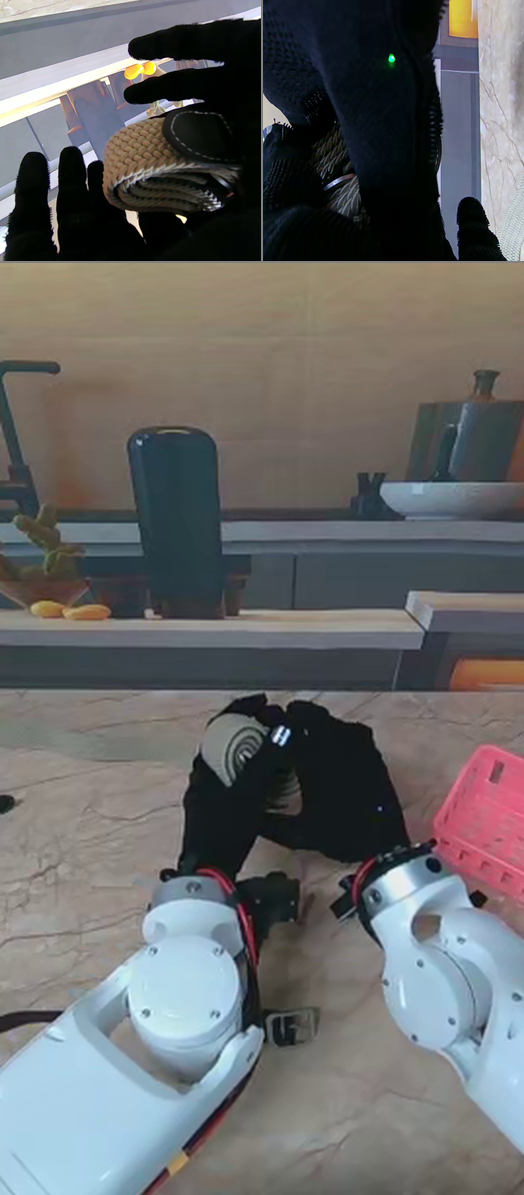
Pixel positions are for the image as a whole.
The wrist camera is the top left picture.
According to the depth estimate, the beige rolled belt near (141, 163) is 8.7 centimeters from the camera.
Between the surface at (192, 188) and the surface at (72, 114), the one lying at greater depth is the surface at (72, 114).
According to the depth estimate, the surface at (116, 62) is 42.3 centimeters from the camera.
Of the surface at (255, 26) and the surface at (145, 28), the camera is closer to the surface at (255, 26).
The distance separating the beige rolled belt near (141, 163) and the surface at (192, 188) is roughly 3.7 centimeters.
